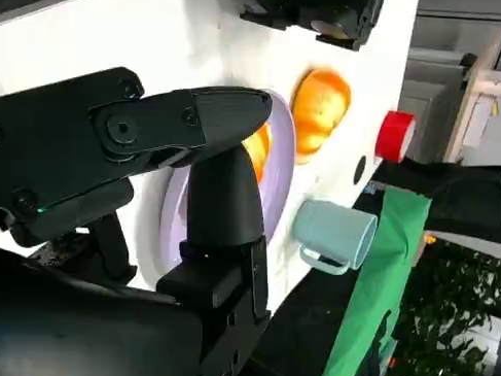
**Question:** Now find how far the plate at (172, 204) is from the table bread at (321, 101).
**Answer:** 22 cm

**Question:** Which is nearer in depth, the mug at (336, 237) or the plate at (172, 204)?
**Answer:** the plate

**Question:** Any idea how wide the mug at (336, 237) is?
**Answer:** 11 cm

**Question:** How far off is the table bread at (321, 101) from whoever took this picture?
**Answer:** 42 cm

